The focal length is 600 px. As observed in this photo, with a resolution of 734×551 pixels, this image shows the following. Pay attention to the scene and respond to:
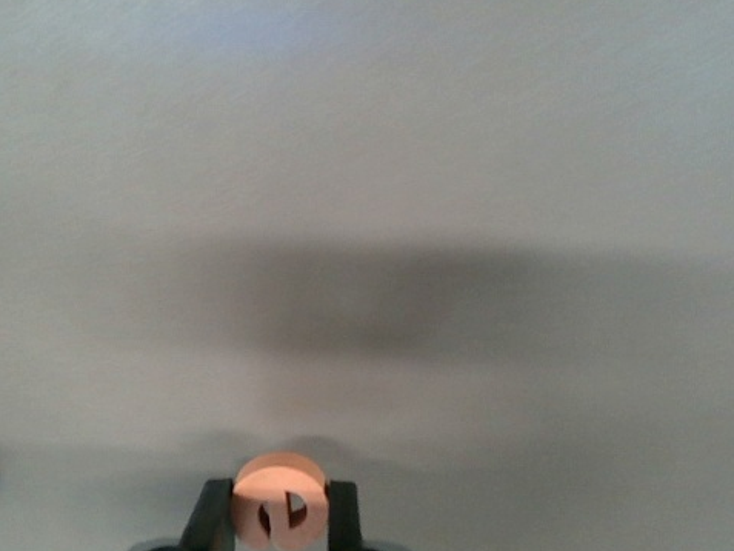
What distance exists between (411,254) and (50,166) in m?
0.098

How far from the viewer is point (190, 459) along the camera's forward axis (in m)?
0.173

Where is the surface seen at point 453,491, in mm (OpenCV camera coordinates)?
(27, 67, 184)

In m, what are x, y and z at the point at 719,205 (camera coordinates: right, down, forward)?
(0.097, -0.019, 0.171)

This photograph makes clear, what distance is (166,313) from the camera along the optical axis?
0.162 meters

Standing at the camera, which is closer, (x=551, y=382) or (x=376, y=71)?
(x=376, y=71)

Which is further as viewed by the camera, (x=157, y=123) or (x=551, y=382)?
(x=551, y=382)

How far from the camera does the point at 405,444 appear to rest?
0.587 feet

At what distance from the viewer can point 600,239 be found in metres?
0.170

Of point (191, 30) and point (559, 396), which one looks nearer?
point (191, 30)

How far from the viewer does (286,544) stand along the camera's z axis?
14.8 cm

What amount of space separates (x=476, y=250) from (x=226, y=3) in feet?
0.295

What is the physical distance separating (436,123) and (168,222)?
75mm

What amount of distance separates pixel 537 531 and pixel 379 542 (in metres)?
0.051

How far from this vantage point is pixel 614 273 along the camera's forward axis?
0.567ft

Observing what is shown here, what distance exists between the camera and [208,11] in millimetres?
145

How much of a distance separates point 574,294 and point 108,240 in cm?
13.0

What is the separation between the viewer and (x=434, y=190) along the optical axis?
0.162 meters

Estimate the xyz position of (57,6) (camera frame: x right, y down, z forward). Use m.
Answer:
(-0.075, -0.065, 0.141)

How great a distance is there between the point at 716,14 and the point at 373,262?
0.106 meters

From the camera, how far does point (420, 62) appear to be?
0.154m
